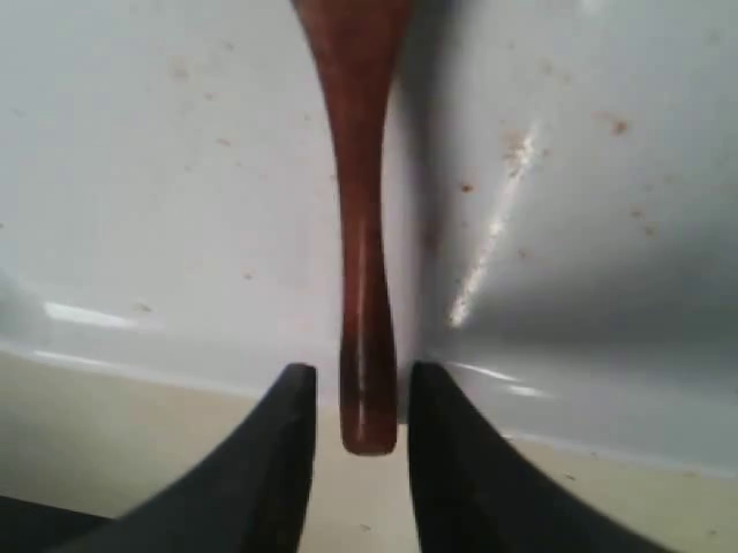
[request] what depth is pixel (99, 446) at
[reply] 21.6 centimetres
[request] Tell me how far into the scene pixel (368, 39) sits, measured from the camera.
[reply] 8.2 centimetres
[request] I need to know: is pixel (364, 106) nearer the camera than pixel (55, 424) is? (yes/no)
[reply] yes
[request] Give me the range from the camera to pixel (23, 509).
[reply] 26.8 centimetres
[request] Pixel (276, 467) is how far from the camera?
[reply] 7.8 centimetres
